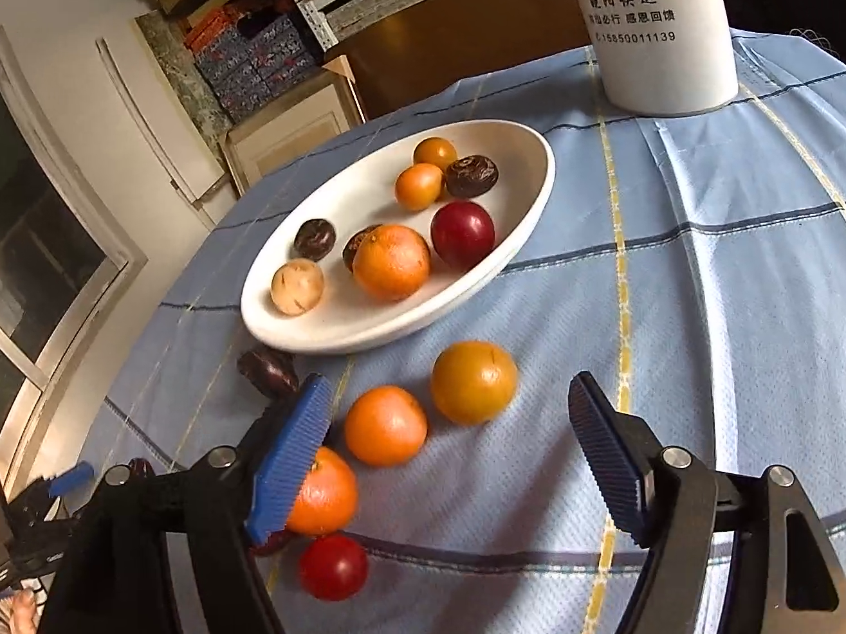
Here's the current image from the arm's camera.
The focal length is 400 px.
Q: Quick one: is the yellow-orange fruit located at 473,381 under 20 mm wide? Answer yes or no.
A: no
Q: In terms of distance to the camera, which is greater: the small red fruit located at 334,568 or the dark red plum located at 462,233?
A: the dark red plum
Q: Tell me how far into the scene the yellow-orange fruit located at 473,381 sits, measured from the camera. A rough figure will do.
A: ~156 mm
